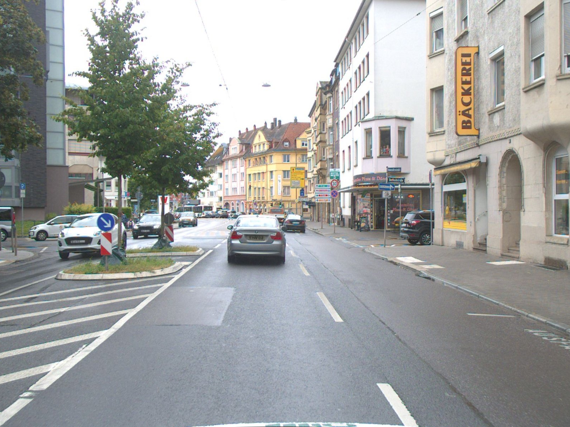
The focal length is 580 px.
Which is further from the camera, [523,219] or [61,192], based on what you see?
[61,192]

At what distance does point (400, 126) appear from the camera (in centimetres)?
3993

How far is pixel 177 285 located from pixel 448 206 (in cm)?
1554

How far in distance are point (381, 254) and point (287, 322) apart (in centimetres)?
1411

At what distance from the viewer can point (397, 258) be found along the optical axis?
65.2ft

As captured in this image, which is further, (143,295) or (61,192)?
(61,192)

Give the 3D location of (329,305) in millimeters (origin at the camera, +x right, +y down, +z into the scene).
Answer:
(744, 1456, 9604)

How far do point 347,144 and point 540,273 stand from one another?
3948 centimetres

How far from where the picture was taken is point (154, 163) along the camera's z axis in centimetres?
2047

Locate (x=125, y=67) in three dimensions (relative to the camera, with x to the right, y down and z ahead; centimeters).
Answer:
(-386, -335, 1384)

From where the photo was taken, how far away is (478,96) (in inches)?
811

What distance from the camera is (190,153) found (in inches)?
773

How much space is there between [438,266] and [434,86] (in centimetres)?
1090

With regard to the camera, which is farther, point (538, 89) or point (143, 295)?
point (538, 89)

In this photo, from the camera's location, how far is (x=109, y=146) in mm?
14037

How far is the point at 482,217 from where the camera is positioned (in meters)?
21.1

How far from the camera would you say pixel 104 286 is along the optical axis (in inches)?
477

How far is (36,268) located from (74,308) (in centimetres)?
916

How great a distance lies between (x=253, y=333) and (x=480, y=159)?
48.3ft

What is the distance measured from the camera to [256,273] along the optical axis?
45.9 ft

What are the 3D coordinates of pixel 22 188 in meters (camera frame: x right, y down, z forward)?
(-18.85, -1.70, 41.10)

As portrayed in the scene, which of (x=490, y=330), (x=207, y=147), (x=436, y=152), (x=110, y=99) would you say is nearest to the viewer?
(x=490, y=330)

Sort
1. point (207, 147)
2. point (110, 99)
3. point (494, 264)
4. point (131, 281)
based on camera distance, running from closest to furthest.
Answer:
point (131, 281), point (110, 99), point (494, 264), point (207, 147)
